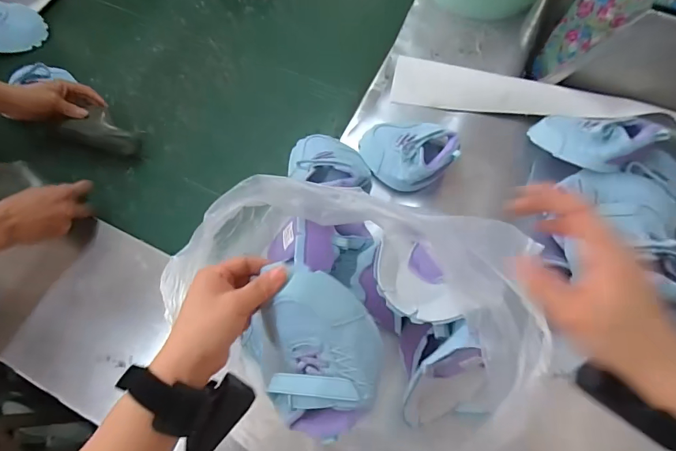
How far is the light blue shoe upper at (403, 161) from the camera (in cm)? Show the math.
Edge pixels: (358, 152), (459, 152)
Physical span ≈ 16.4 cm
Span in the image = 459 - 358 = 101 px
Focal length ≈ 410 px
Depth = focal length · physical span / span in the image = 410 · 16.4 / 101 = 66.6 cm
